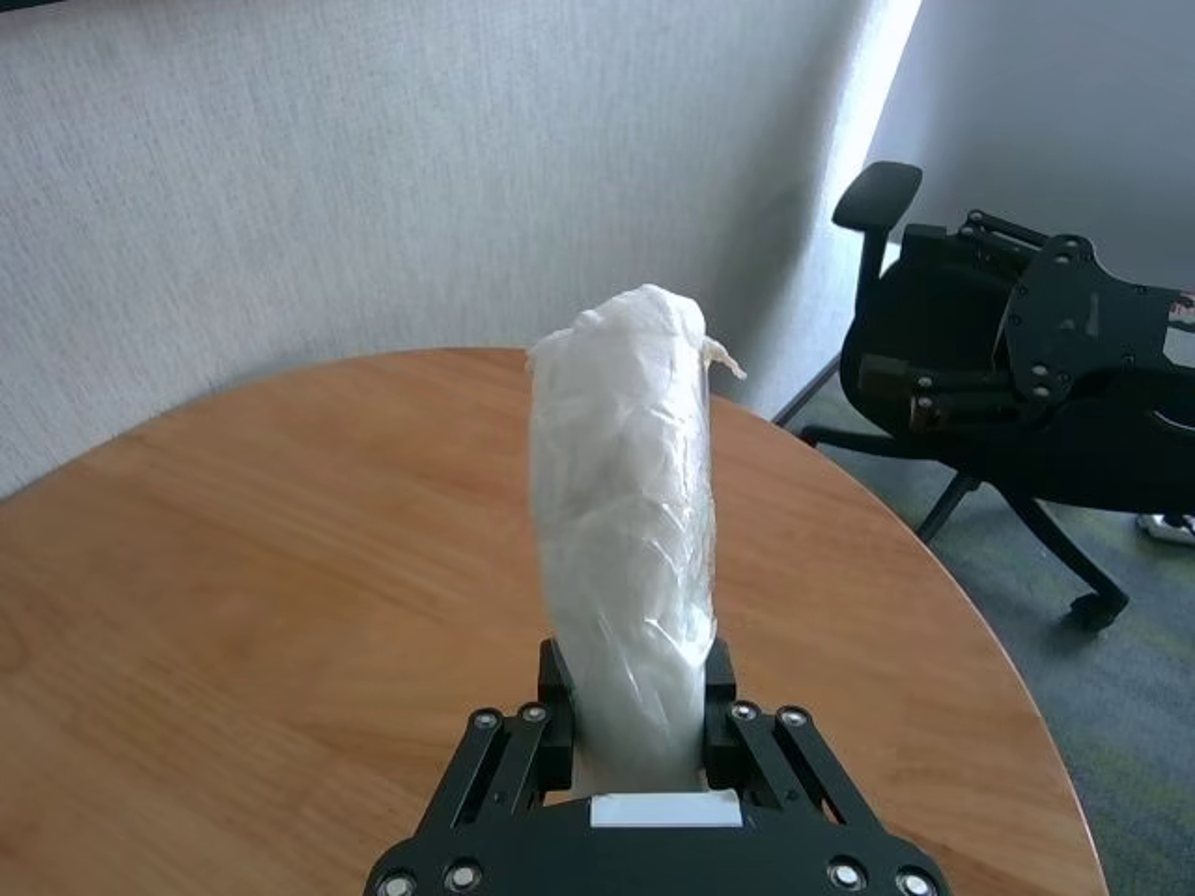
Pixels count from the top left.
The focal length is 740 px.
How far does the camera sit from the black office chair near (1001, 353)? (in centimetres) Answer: 30.2
